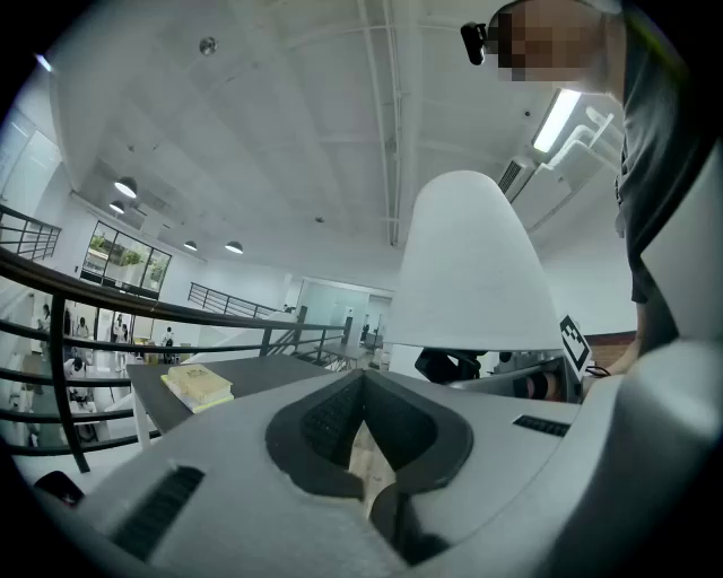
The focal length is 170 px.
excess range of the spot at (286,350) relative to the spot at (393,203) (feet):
3.0
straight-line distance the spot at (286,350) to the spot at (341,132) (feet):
15.8
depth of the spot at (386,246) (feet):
15.5
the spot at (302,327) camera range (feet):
6.8
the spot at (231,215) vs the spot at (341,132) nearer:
spot at (341,132)
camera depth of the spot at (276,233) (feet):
16.9
